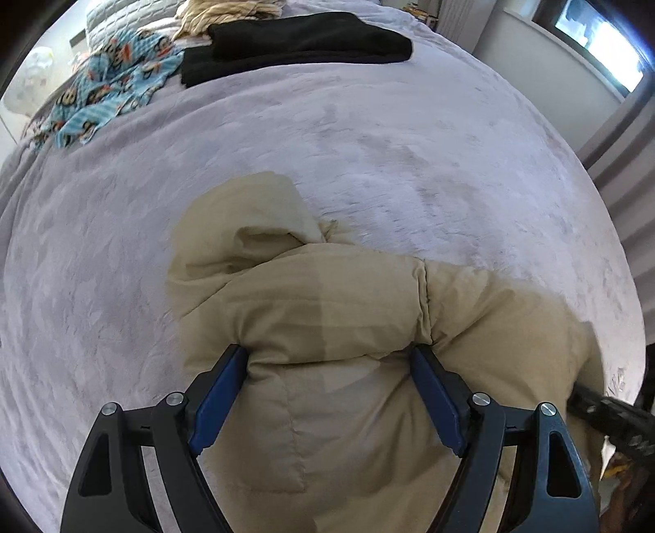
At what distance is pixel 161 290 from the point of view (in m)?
0.197

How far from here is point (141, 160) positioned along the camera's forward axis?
0.807ft

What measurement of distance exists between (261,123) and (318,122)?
7.6 centimetres

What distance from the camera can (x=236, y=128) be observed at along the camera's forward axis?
0.273 metres

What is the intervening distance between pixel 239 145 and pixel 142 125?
204 mm

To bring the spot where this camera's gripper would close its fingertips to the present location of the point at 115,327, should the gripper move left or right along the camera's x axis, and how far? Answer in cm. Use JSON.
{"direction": "left", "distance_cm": 20.7}

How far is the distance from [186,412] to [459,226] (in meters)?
0.262

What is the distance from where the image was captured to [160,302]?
193 mm

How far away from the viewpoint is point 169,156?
25.1 cm

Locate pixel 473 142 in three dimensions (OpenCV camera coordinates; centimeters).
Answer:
(23.3, -21.6, 31.3)

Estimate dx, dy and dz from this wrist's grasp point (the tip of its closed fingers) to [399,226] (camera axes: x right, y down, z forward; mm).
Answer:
(68, -84, 100)

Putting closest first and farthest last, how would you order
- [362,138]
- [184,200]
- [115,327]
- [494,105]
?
[115,327] → [184,200] → [362,138] → [494,105]

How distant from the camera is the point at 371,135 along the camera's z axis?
0.285 meters

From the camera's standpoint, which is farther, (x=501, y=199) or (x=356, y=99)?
(x=356, y=99)

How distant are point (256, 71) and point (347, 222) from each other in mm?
359

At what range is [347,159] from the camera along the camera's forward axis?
26.4cm

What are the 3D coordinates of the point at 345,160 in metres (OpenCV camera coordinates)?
(0.019, -0.132, 0.263)

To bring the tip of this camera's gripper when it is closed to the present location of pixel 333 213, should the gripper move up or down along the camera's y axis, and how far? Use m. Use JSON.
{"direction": "up", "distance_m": 0.095}

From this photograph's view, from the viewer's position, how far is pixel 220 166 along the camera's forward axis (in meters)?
0.247

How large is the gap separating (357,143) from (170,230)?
0.235 meters

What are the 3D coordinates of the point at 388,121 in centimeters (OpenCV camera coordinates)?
(8.6, -22.6, 30.7)

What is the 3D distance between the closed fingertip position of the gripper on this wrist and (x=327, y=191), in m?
0.164

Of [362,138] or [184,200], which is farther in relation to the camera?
[362,138]

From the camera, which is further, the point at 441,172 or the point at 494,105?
the point at 494,105

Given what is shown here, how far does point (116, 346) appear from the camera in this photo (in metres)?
0.172

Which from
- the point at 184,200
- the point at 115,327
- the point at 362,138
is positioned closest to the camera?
the point at 115,327

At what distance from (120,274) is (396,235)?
0.925 feet
